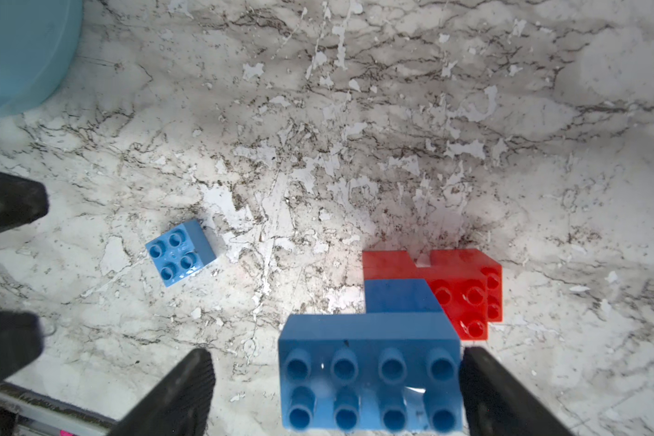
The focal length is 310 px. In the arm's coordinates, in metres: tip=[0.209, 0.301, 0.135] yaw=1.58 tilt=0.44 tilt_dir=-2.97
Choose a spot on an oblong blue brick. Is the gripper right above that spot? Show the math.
Oblong blue brick: at (370, 377)
Spot straight below the gripper: (332, 356)
Gap right in the picture ≈ 0.012 m
Gap up in the picture ≈ -0.006 m
Picture right, in the arm's axes = (cos(yaw), sin(yaw)) = (cos(1.58), sin(1.58)) = (-0.009, 1.000)
Picture up, in the arm's axes = (-sin(yaw), cos(yaw)) = (-1.000, -0.009)
Move = gap right * picture right + gap up * picture up = 0.012 * (-0.009, 1.000) + (-0.006) * (-1.000, -0.009) = (0.006, 0.012) m
Target = tip + move = (0.209, 0.301) + (0.006, 0.012) = (0.215, 0.313) m
Length of the move = sqrt(0.006^2 + 0.012^2) = 0.013 m
Lined up (within 0.02 m)? 0.013 < 0.02, so yes
